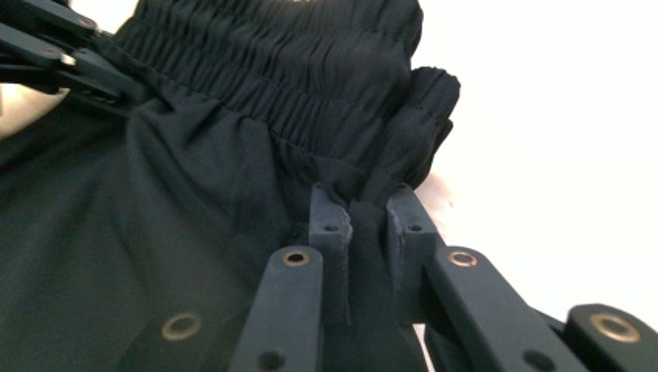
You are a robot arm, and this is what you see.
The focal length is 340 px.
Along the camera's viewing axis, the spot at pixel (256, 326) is 54 millimeters out.
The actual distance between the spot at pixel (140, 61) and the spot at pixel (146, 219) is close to 87 millimeters.
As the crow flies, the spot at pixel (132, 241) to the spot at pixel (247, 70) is 89 millimeters.
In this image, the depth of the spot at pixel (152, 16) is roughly 168 millimeters.
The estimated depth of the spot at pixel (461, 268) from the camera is 66 millimeters.
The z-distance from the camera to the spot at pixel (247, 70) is 155 millimeters.
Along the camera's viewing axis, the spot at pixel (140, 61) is 171 millimeters out.
